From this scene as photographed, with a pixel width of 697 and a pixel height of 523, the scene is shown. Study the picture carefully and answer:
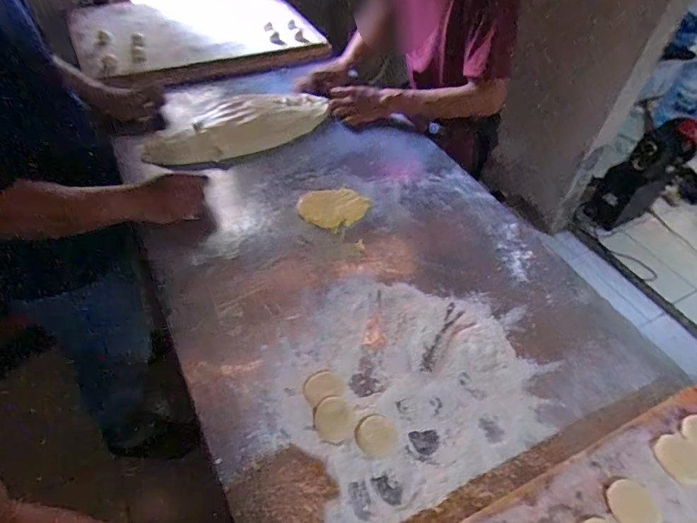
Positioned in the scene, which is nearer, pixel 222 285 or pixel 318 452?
pixel 318 452

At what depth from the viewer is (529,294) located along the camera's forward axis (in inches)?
29.00

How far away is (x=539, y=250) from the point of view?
0.794m

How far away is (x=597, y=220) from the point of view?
212.2cm

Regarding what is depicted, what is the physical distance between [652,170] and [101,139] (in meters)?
2.206

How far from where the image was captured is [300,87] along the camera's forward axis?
1.231m

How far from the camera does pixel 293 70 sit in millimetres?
1267

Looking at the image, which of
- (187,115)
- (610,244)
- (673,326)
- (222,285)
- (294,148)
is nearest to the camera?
(222,285)

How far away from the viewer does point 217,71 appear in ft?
3.965

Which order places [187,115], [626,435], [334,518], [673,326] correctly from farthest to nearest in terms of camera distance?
[673,326] > [187,115] > [626,435] > [334,518]

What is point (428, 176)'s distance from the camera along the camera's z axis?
914 millimetres

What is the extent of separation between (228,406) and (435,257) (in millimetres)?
411

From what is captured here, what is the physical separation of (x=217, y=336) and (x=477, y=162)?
2.975 ft

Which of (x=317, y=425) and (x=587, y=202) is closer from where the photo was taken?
(x=317, y=425)

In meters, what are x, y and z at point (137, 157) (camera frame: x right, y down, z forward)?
(-0.473, -0.232, 1.001)

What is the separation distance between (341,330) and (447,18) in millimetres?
683

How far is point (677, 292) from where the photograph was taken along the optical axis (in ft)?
6.383

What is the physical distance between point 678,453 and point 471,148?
33.67 inches

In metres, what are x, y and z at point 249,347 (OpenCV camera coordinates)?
(-0.142, 0.123, 0.638)

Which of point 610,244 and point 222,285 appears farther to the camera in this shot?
point 610,244

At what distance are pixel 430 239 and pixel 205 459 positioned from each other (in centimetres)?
50.2

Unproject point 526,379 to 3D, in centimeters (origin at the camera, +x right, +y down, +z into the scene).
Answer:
(24.9, 16.5, 62.5)

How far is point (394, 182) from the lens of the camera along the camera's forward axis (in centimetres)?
89.7
